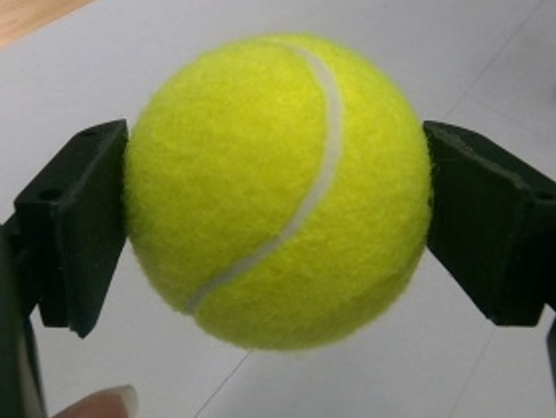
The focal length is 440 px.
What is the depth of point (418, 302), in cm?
24.0
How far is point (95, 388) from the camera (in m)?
0.20
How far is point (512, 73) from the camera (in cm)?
36.4
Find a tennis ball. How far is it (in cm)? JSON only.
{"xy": [278, 169], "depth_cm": 8.0}
